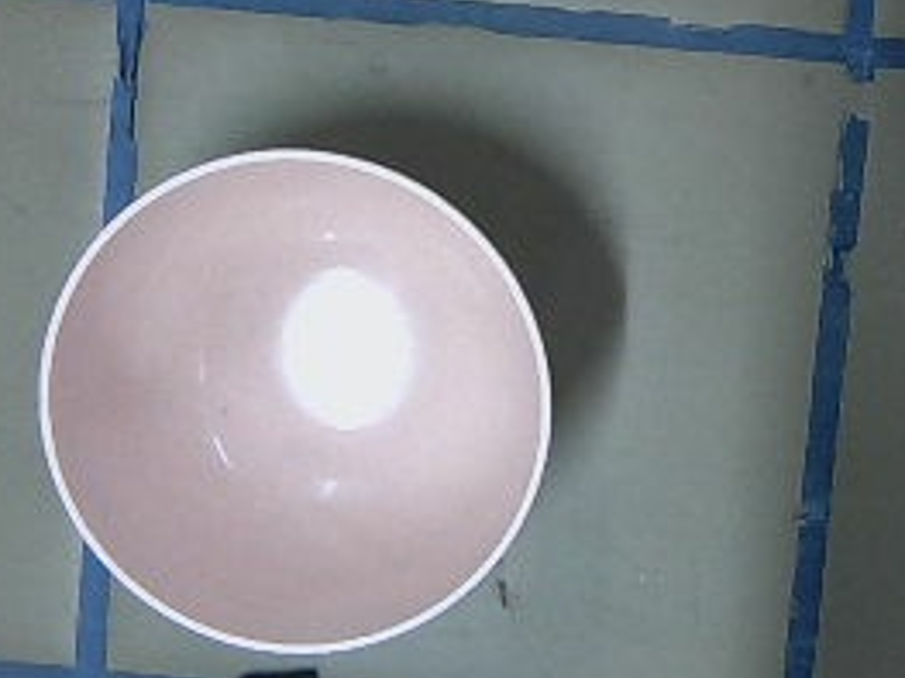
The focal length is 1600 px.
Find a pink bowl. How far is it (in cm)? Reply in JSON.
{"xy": [297, 394], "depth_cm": 52.6}
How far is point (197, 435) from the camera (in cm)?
51.8
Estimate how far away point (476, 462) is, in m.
0.506
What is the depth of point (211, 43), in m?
0.525
